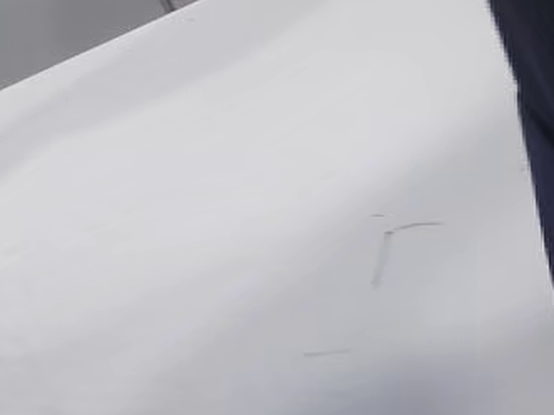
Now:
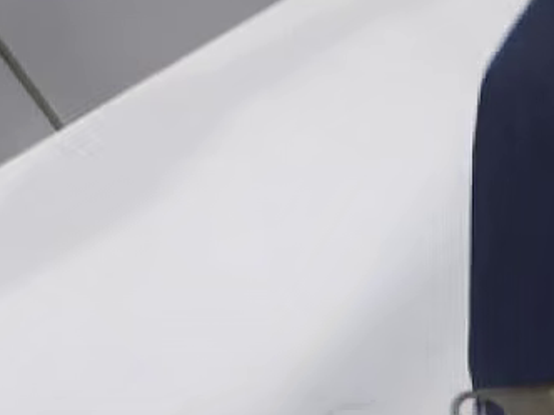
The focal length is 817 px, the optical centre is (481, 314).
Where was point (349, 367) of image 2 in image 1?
[427, 195]
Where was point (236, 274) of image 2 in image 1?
[315, 115]
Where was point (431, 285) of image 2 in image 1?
hidden
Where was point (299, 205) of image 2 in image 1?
[400, 55]
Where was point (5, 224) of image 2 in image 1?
[97, 88]
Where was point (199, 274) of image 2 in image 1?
[276, 117]
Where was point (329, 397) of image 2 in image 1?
[396, 224]
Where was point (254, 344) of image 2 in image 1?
[320, 175]
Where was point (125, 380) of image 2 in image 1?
[170, 211]
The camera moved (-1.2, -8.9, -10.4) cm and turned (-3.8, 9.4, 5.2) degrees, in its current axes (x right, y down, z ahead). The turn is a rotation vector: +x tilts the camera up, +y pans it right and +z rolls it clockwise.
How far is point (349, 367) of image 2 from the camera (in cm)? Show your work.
Match in image 1: (427, 195)
Lens distortion: small
Corrected for the turn = (427, 195) rotated by (3.8, -9.4, -5.2) degrees = (275, 147)
Disparity in y = 147 - 367 = -220 px
Pixels from centre = 147 - 314 = -167 px
Depth = (focal length · move down - pixels from centre · move ahead) / disparity = (817 · (-8.9) - (-167) · (-10.4)) / (-220) = (-7271.3 - 1736.8) / (-220) = -9008.1 / (-220) = 40.9 cm
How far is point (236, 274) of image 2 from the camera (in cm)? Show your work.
Match in image 1: (315, 115)
Lens distortion: small
Corrected for the turn = (315, 115) rotated by (3.8, -9.4, -5.2) degrees = (143, 68)
Disparity in y = 68 - 274 = -206 px
Pixels from centre = 68 - 314 = -246 px
Depth = (focal length · move down - pixels from centre · move ahead) / disparity = (817 · (-8.9) - (-246) · (-10.4)) / (-206) = (-7271.3 - 2558.4) / (-206) = -9829.7 / (-206) = 47.7 cm
